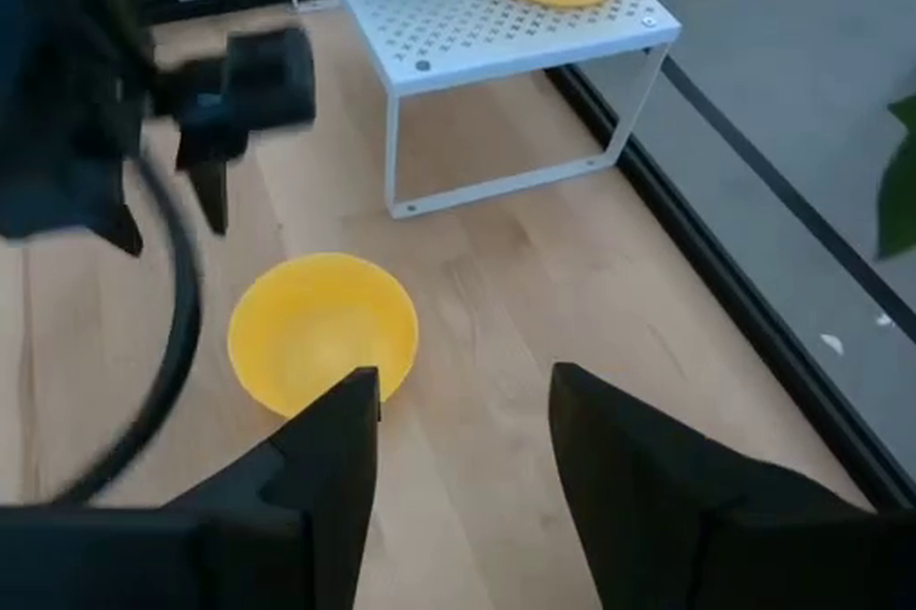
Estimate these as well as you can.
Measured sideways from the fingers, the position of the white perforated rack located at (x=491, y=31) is 4.9 cm right.
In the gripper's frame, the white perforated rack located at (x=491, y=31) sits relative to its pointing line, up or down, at 8.0 cm up.
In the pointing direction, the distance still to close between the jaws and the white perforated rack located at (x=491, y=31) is 33.9 cm.
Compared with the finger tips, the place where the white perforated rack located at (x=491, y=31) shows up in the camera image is higher.
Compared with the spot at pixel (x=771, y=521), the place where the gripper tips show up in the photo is higher.
